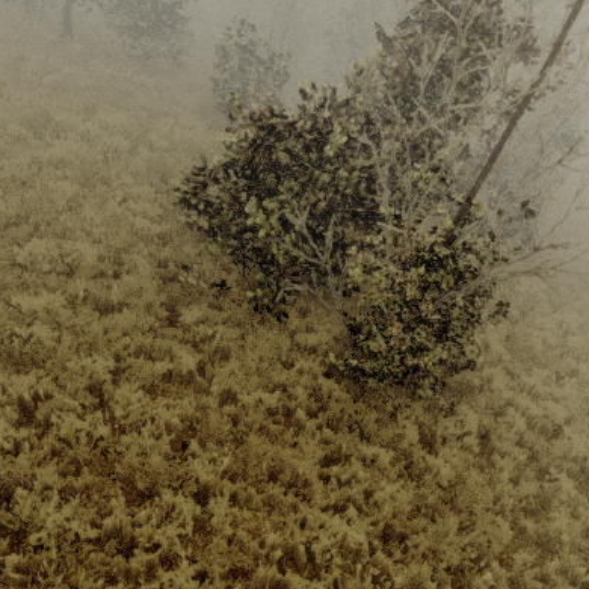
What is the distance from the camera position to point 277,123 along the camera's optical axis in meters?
7.03

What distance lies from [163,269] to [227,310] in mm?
1561

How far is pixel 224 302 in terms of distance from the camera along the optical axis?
894 centimetres

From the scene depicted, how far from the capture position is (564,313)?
38.0ft

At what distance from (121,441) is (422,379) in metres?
4.23

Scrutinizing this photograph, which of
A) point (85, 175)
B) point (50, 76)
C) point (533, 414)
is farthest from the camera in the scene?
point (50, 76)

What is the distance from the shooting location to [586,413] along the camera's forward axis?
29.4 feet

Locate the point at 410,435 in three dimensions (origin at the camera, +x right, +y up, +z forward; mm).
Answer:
(1730, -2104, 6858)

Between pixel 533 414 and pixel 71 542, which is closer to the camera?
pixel 71 542

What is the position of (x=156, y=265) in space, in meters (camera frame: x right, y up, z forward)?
(-2.42, 0.49, 9.35)

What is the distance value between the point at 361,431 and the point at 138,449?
125 inches

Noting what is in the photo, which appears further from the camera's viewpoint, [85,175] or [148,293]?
[85,175]

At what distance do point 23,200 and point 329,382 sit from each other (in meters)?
6.58

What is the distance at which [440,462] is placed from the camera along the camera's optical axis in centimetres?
648

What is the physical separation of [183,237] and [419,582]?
297 inches

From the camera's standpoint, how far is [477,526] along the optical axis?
5.73 meters

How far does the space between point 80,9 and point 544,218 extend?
26.3 m

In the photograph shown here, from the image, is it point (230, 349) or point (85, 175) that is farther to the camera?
point (85, 175)

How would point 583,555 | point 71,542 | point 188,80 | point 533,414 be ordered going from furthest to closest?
point 188,80 > point 533,414 > point 583,555 > point 71,542

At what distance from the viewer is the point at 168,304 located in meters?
8.67

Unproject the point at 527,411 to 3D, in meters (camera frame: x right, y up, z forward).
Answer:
(4.27, -2.15, 8.15)

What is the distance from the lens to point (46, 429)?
20.5ft

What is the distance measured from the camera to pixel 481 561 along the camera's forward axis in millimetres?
5721
